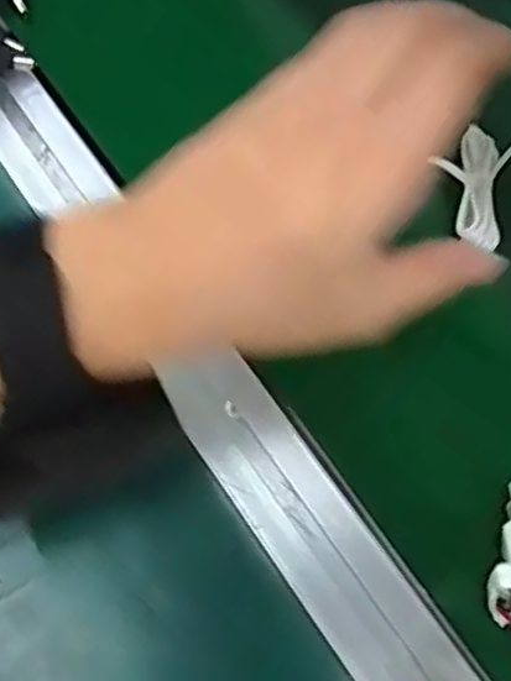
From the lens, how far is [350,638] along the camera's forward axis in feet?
1.08

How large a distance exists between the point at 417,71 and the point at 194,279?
10.1 cm

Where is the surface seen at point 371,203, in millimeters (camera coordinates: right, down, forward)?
(35, -42, 247)

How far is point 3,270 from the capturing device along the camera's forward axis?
235mm

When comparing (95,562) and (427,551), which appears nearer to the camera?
(95,562)

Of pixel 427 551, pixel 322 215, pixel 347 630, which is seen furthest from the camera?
pixel 427 551

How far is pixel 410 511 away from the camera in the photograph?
0.52m

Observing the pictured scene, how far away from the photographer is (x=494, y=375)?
0.53 meters

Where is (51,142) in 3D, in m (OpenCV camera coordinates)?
(-0.104, -0.101, 0.404)

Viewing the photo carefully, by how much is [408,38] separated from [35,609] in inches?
10.15

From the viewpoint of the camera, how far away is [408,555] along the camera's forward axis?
523 millimetres

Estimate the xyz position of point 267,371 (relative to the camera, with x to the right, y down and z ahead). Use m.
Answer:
(0.008, 0.020, 0.540)

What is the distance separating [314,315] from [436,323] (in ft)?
0.94

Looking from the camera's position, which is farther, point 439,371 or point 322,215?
point 439,371

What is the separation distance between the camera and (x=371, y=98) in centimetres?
25.9

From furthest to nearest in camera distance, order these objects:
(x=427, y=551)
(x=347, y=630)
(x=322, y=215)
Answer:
(x=427, y=551), (x=347, y=630), (x=322, y=215)

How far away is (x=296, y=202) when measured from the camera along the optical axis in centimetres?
24.2

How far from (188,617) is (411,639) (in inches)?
3.56

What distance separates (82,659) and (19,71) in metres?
0.28

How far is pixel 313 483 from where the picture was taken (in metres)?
0.35

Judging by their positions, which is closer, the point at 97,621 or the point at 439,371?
the point at 97,621

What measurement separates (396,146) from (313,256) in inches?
1.69

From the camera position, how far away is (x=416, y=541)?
521 mm
